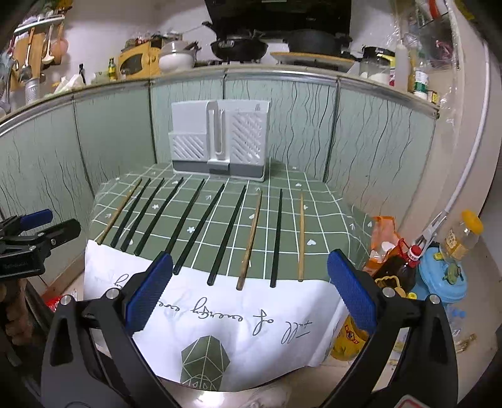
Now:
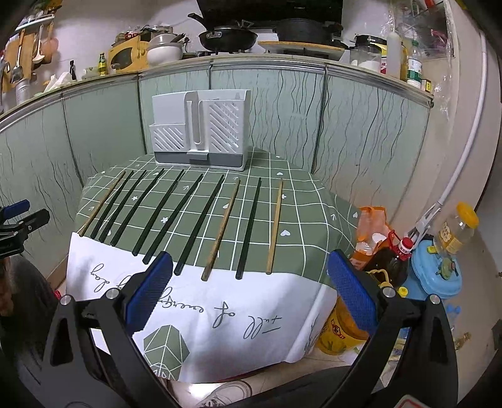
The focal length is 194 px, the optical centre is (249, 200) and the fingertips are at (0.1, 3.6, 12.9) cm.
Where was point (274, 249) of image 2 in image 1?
[303, 258]
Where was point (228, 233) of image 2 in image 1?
[257, 243]
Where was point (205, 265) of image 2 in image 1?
[238, 275]
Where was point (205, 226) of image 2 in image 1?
[234, 236]
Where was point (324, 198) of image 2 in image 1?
[343, 209]
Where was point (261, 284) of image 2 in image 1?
[294, 291]
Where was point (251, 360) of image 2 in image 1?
[285, 364]
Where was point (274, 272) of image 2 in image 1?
[306, 279]
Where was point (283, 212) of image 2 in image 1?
[307, 222]
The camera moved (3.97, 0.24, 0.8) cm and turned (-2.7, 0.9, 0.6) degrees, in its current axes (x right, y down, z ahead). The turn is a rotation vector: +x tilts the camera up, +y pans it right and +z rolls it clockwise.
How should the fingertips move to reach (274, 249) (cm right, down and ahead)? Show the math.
Same point in image 1: (303, 258)
Lens distortion: too large to triangulate
Depth ~ 26.1 cm
Right of the camera ~ 3.5 cm
Down from the camera ~ 6.7 cm
Offset = (right, down, depth) - fingertips = (3.5, 6.7, 26.1) - (0.1, 3.6, 12.9) = (3.4, 3.1, 13.2) cm
Between the fingers? no
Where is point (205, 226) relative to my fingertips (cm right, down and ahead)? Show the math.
Same point in image 1: (234, 236)
Lens distortion: small
Corrected for the turn = (234, 236) rotated by (2.7, -0.9, -0.6) degrees = (231, 227)
Parallax in x = 231 - 205 = 26 px
Pixels from centre = 231 - 249 = -18 px
Depth = (focal length * move right - pixels from centre * move ahead) / parallax = (194 * 3.97 - (-18) * 0.8) / 26 = (770.18 - (-14.4)) / 26 = 784.58 / 26 = 30.2 cm
Right of the camera = (x - centre x) * depth / focal length = (205 - 249) * 30.2 / 194 = -6.8 cm
Down from the camera = (y - centre y) * depth / focal length = (226 - 200) * 30.2 / 194 = 4.0 cm
Offset = (right, down, depth) - fingertips = (-6.8, 4.0, 30.2) - (0.1, 3.6, 12.9) = (-6.9, 0.4, 17.3) cm
Between the fingers? no
